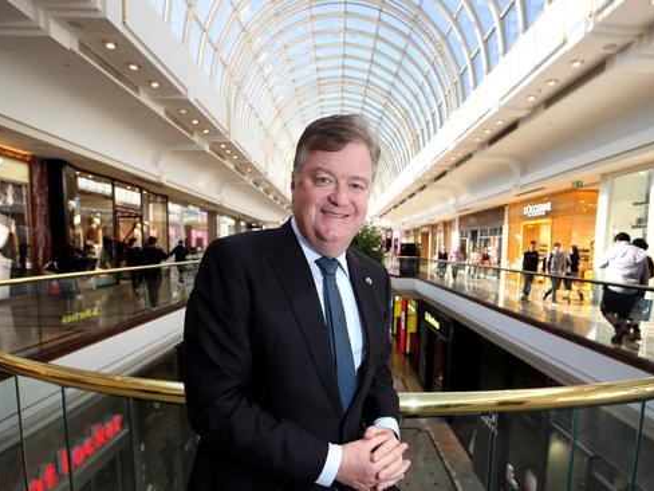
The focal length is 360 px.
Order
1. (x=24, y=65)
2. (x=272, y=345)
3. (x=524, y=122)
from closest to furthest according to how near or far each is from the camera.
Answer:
(x=272, y=345), (x=24, y=65), (x=524, y=122)

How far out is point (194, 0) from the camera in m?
11.8

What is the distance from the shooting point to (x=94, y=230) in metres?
11.9

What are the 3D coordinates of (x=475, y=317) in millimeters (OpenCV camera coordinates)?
(4420, 2132, 10523)

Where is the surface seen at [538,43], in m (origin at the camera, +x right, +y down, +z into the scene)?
(5.05, -4.81, 8.37)

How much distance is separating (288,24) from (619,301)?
72.0ft

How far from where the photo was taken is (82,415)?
3777 millimetres

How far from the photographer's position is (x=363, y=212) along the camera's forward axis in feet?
3.75

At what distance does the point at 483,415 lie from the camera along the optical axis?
1451mm

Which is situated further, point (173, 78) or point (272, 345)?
point (173, 78)

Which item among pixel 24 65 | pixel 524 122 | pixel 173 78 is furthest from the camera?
pixel 524 122

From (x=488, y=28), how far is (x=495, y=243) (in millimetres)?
10679

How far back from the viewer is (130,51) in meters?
7.35

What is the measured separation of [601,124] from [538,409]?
11728mm

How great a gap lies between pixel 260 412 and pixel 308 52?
29000 mm

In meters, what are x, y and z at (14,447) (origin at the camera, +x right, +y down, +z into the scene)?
(-3.03, 1.96, 3.67)

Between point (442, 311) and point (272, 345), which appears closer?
point (272, 345)

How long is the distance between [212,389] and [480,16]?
16865 millimetres

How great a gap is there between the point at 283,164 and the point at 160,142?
27.1 meters

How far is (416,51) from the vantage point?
72.9ft

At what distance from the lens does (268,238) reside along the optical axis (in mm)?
1129

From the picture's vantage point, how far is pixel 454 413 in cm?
132

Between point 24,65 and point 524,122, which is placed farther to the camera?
point 524,122
